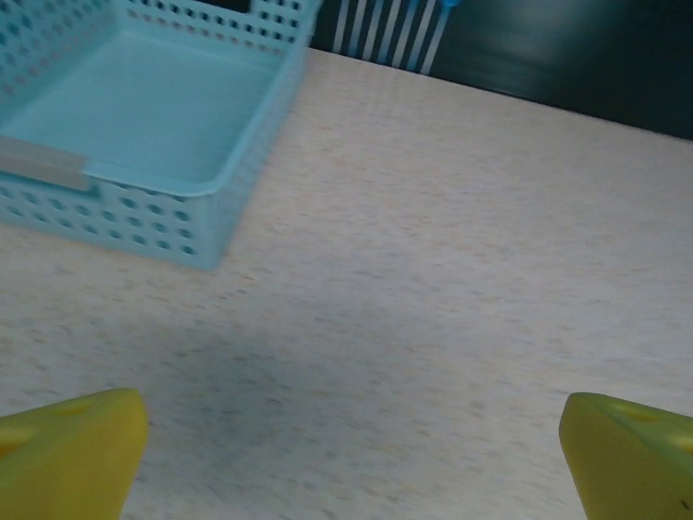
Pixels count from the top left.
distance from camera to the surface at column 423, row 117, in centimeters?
Roughly 44.9 cm from the viewpoint.
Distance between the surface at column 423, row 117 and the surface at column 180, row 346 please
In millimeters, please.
Straight line: 340 mm.
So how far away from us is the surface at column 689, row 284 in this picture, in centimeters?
Depth: 36.3 cm.
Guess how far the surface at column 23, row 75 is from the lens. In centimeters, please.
32.5 cm.
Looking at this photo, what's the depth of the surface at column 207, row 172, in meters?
Roughly 0.329 m from the viewpoint.
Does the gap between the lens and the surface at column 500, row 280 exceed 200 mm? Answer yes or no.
Yes
